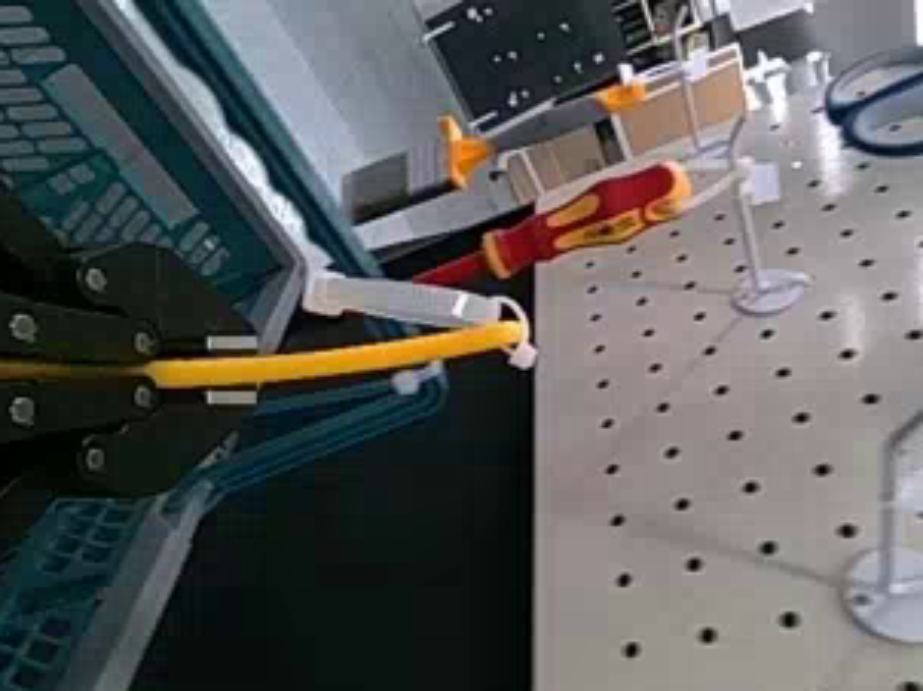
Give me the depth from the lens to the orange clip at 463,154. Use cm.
47.3 cm

